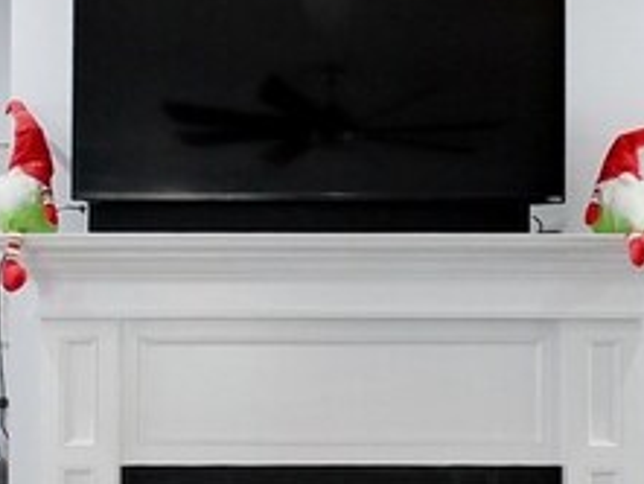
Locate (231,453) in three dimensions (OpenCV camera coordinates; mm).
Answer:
(-232, 545, 3082)

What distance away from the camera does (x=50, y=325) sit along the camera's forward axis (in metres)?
3.09

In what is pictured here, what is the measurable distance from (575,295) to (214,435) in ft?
3.26

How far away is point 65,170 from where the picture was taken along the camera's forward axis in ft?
10.6

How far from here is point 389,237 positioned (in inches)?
119

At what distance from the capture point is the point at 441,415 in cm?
309

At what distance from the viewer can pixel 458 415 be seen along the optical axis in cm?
309

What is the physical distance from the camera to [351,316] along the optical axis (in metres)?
3.08

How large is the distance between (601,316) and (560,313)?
0.34 ft

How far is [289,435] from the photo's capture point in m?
3.08

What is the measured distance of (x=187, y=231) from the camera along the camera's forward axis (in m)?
3.19

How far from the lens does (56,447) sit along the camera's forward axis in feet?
10.1

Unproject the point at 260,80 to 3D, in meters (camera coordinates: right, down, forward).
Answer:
(-0.16, -0.41, 3.17)

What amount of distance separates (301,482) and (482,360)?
57 cm

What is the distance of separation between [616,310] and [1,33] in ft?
7.33

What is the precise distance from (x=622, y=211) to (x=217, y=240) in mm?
1000

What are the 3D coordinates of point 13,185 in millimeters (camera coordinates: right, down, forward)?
(-765, -137, 3033)

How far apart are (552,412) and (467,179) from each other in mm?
640
